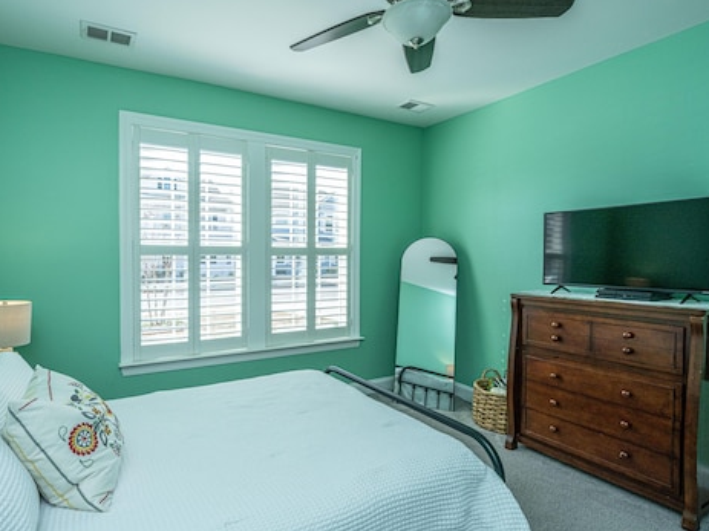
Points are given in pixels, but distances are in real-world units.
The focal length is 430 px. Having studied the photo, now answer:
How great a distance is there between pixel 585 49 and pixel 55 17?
327 cm

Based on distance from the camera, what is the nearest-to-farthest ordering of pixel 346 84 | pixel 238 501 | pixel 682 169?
pixel 238 501
pixel 682 169
pixel 346 84

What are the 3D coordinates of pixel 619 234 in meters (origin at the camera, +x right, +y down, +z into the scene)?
(1.62, -0.19, 2.84)

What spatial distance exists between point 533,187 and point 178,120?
9.41ft

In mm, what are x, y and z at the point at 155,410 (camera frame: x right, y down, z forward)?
(-967, 704, 1989)

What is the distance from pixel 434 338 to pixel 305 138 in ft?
7.22

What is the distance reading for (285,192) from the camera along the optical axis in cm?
376

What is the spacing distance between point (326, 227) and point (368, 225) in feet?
1.51

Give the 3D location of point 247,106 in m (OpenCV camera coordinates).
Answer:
(-0.90, -1.33, 3.53)

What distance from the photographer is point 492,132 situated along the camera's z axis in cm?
399

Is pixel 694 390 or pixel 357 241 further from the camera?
pixel 357 241

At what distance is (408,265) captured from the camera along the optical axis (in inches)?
169

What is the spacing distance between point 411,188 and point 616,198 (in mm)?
1915

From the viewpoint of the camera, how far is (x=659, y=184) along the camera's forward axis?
2939 mm

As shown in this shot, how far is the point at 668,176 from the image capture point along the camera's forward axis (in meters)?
2.89

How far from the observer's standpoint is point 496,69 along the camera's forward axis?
3.23 m

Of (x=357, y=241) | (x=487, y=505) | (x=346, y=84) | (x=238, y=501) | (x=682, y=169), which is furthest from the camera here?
(x=357, y=241)

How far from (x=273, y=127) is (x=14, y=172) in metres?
1.93

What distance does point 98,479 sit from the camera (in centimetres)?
126

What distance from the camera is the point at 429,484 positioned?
1482 millimetres

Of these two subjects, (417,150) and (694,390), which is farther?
(417,150)

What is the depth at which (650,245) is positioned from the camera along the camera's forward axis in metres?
2.69

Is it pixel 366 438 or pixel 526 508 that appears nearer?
pixel 366 438
